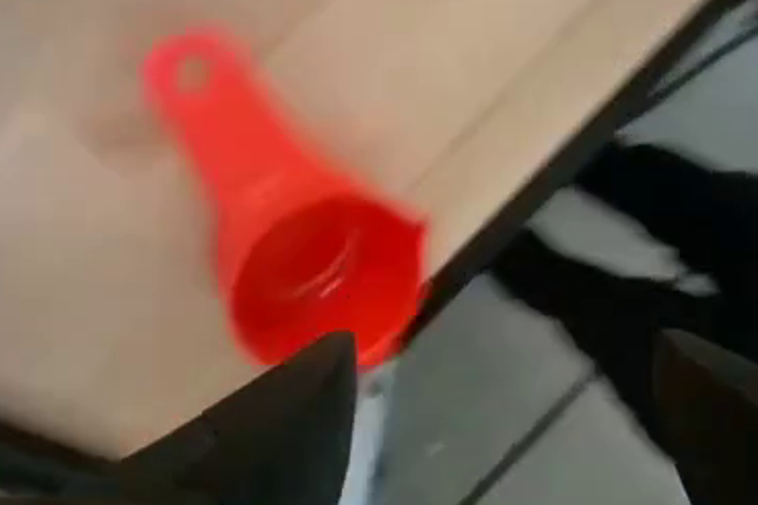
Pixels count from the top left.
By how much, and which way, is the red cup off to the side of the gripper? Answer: 69 millimetres left
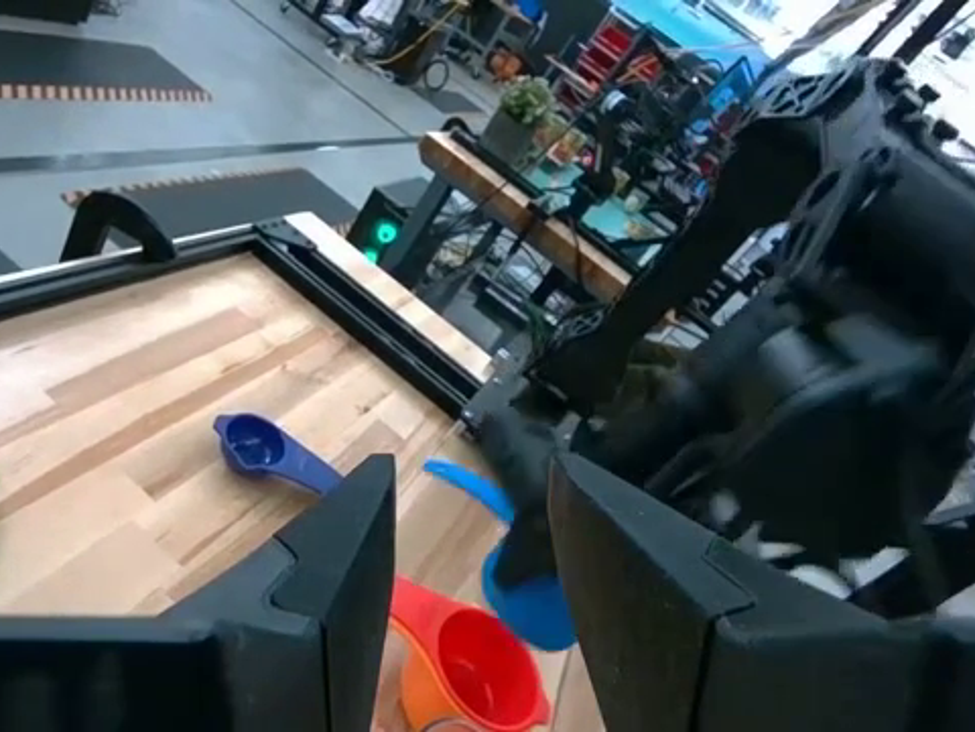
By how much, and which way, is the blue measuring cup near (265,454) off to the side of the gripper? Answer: 133 millimetres left
